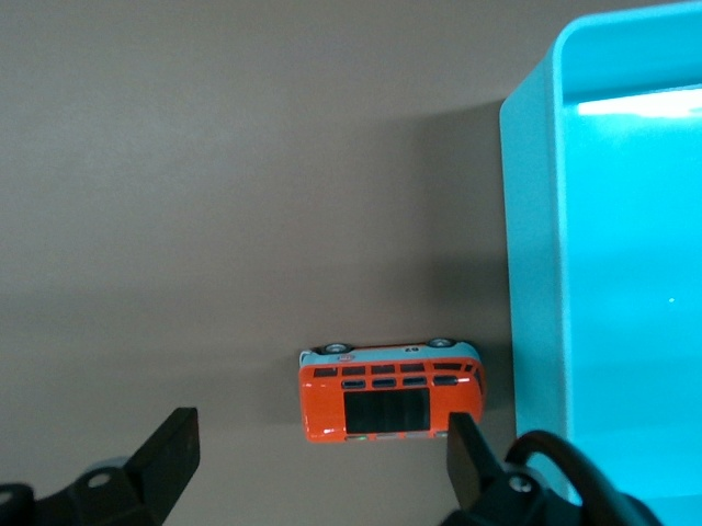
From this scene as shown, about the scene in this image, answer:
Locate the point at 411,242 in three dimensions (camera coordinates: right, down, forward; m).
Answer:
(0.039, -0.015, 0.288)

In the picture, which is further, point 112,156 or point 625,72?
point 112,156

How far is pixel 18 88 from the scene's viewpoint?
27.4cm

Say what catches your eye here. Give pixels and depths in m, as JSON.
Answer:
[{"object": "blue box", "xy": [532, 264], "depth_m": 0.228}, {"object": "bus", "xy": [391, 397], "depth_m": 0.250}]

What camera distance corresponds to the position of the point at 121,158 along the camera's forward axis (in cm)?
28.0

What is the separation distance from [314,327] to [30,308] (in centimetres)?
20.1

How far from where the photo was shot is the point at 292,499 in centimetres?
31.8

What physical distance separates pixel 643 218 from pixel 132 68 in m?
0.352

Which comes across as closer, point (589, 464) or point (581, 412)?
point (589, 464)

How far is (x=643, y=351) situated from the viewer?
0.977ft

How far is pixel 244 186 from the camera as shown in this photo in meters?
0.283

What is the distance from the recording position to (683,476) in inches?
12.27

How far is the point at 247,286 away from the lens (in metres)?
0.293

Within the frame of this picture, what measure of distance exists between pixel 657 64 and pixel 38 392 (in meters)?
0.452

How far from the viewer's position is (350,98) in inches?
10.77

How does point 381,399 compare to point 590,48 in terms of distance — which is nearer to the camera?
point 590,48

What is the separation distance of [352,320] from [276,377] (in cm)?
6.9

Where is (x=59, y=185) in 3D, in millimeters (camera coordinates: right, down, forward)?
(-198, -53, 283)
